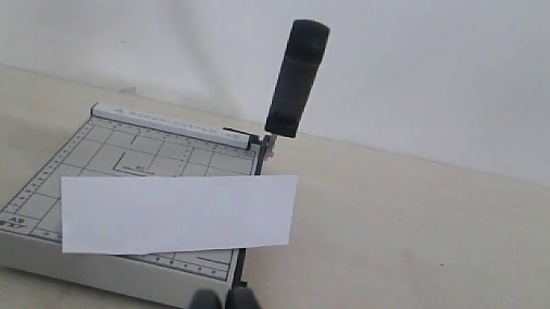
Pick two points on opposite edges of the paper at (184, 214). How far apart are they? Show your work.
Physical span ≈ 17.9 cm
Edge pixels: (62, 216), (292, 214)
Span in the image = √((292 − 62)² + (216 − 214)²) = 230 px
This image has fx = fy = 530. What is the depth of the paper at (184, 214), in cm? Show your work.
Distance = focal length × physical span / span in the image = 530 × 17.9 / 230 = 41.2 cm
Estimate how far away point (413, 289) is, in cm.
44.8
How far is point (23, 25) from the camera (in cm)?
68.6
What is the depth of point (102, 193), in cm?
42.4
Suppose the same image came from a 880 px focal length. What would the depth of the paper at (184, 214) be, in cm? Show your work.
Distance = focal length × physical span / span in the image = 880 × 17.9 / 230 = 68.5 cm
